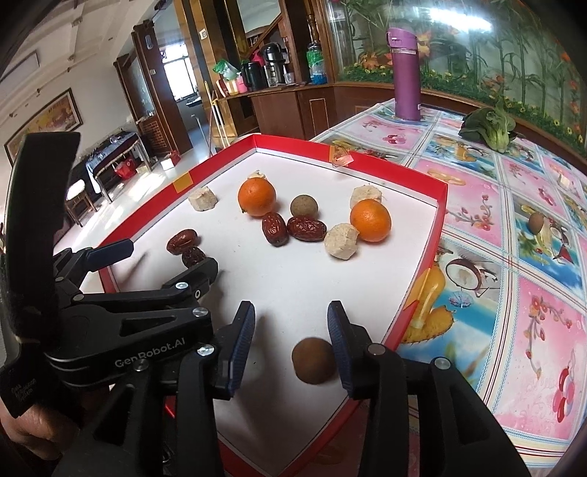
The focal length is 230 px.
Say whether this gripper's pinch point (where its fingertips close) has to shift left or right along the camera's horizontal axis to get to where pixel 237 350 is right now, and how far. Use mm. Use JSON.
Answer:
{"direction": "left", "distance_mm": 21}

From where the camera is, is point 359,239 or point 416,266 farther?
point 359,239

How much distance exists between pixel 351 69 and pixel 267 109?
66.2cm

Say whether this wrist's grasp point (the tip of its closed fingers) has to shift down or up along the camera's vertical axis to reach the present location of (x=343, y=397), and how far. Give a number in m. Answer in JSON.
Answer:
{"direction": "down", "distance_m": 0.043}

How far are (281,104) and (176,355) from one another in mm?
1573

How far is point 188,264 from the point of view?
0.534 feet

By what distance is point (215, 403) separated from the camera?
104 millimetres

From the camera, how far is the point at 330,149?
23.6 centimetres

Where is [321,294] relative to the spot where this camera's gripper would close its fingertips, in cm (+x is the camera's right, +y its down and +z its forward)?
(1.9, -0.6, 1.6)

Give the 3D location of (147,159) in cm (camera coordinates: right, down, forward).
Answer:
(-225.9, -140.0, 283.4)

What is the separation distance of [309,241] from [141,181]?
3.523 m

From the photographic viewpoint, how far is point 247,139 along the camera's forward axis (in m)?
0.289

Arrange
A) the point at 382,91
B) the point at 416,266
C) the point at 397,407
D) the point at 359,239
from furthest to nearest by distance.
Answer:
1. the point at 382,91
2. the point at 359,239
3. the point at 416,266
4. the point at 397,407

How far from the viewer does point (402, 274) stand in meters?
0.146

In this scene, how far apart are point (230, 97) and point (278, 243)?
1847 mm

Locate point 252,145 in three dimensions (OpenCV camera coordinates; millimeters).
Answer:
(-56, -148, 300)

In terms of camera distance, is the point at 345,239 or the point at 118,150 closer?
the point at 345,239

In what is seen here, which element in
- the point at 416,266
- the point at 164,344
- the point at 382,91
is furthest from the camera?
the point at 382,91

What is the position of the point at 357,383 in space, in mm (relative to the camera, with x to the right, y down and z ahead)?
(22, 45, 64)

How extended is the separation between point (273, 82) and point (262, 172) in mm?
1609

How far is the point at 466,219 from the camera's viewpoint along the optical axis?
0.570 feet

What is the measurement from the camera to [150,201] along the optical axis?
0.218 meters

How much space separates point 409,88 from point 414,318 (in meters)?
0.482

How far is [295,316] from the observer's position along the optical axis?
13.7 cm

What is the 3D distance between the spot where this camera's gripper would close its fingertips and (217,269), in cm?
6.4

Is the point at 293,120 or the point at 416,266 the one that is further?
the point at 293,120

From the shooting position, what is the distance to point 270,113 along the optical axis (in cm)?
140.1
